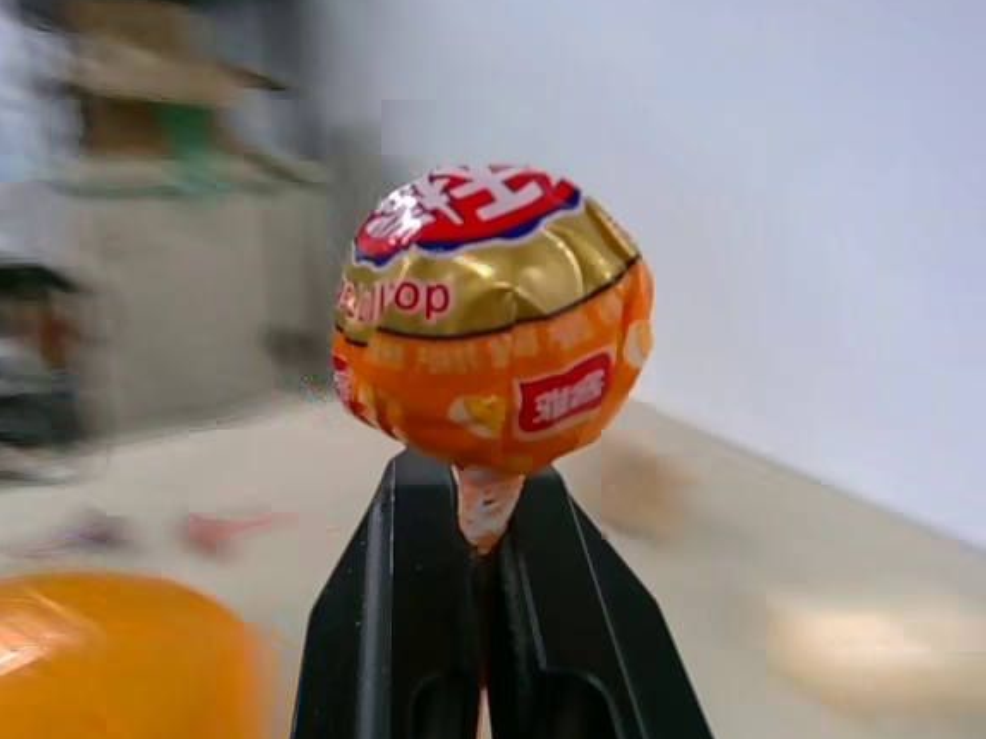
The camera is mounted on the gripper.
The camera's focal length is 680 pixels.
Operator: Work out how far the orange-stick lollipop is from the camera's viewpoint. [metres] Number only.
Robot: 0.057
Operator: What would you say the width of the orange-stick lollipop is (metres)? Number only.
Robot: 0.031
